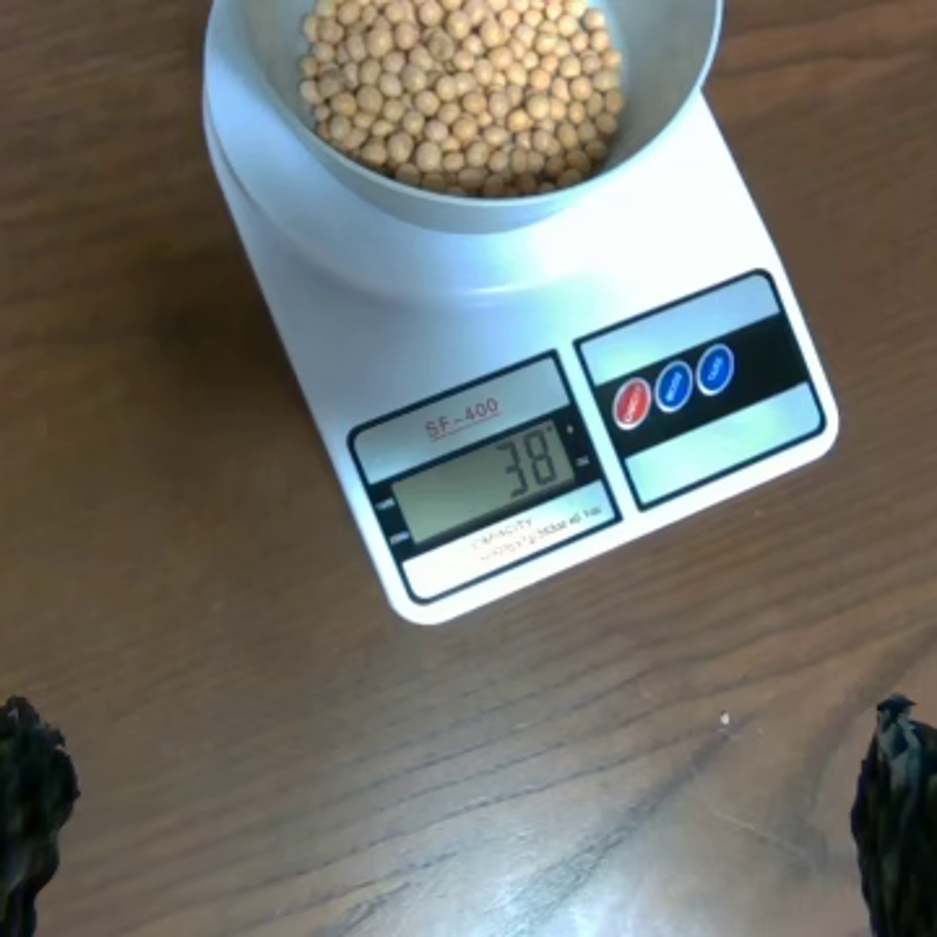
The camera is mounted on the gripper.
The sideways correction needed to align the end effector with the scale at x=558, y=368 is 0.026 m to the right.
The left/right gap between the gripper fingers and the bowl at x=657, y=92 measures 0.050 m to the right.
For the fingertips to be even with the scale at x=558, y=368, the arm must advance 0.171 m.
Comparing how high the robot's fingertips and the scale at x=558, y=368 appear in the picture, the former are lower.
